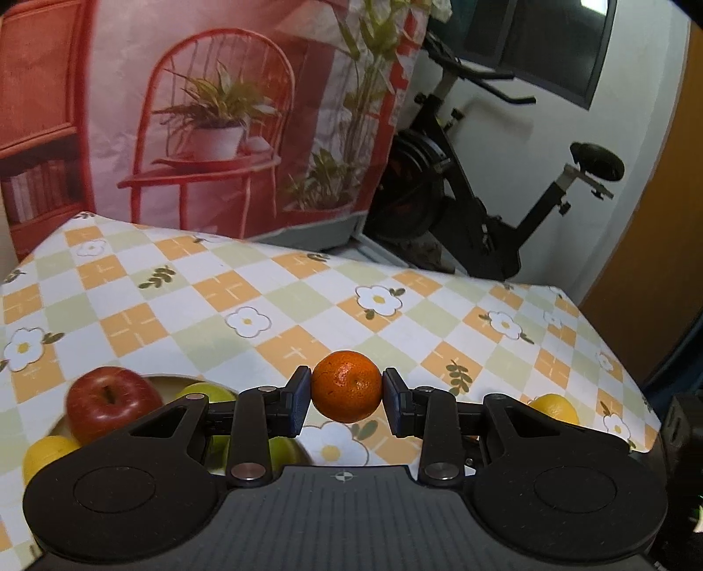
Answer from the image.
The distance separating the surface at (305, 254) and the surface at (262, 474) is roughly 39 centimeters.
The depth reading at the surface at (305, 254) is 44 centimeters.
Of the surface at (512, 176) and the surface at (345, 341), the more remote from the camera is the surface at (512, 176).
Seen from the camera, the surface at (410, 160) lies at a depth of 122 centimeters.
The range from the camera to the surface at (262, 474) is 6 centimeters.
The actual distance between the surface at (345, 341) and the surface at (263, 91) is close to 70 centimeters.
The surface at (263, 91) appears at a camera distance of 68 centimeters.
